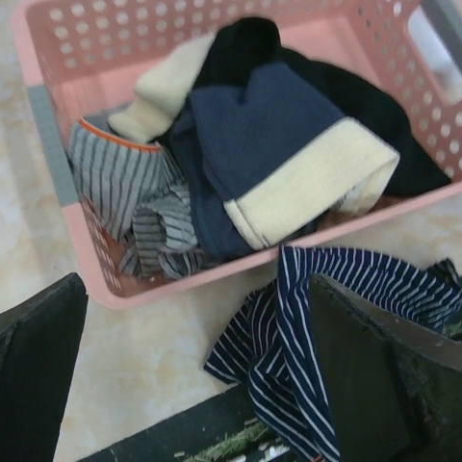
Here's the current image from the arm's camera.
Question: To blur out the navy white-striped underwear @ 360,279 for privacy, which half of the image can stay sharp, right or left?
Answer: left

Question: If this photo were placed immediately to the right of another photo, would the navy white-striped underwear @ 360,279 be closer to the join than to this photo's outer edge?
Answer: no

